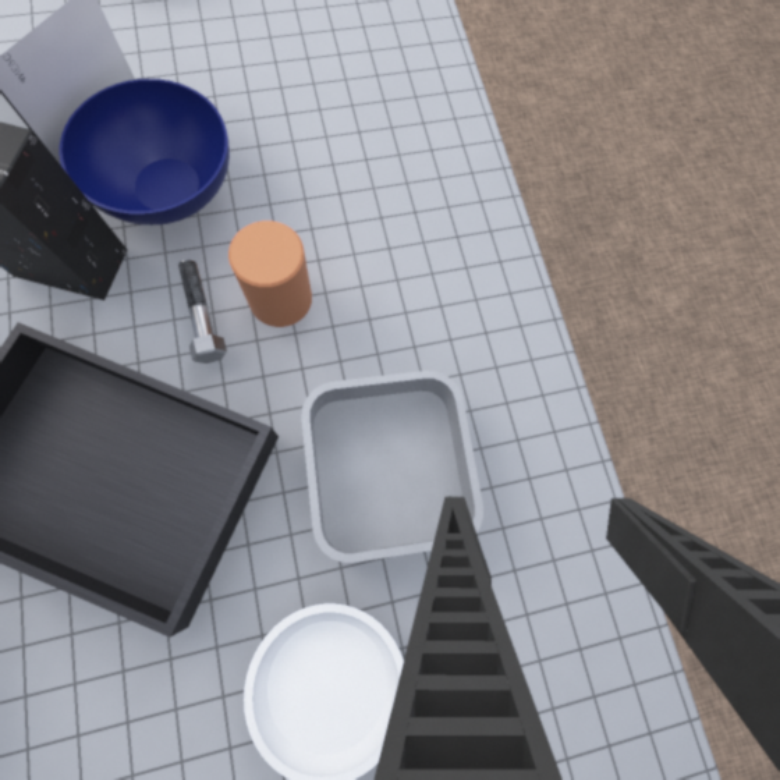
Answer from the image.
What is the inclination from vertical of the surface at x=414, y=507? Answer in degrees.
90
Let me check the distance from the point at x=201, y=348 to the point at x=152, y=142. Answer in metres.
0.164
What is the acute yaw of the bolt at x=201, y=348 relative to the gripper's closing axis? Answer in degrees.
72
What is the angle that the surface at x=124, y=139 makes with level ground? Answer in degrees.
45
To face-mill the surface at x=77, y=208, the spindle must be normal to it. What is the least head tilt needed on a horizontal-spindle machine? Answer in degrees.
0
